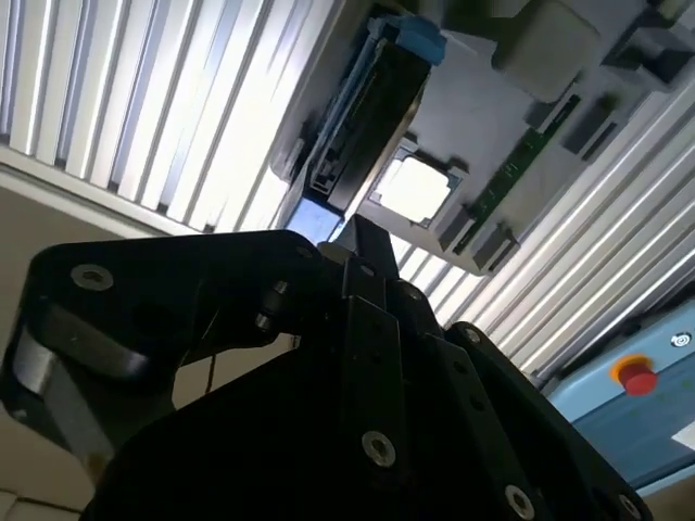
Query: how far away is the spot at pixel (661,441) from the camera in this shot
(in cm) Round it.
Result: 45 centimeters
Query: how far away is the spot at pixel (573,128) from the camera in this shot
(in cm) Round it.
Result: 30 centimeters
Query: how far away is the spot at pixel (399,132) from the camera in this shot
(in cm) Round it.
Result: 17 centimeters
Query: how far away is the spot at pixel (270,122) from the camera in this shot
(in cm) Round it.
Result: 31 centimeters
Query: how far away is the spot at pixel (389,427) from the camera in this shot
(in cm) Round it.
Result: 7 centimeters
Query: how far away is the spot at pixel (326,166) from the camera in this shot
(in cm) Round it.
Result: 17 centimeters
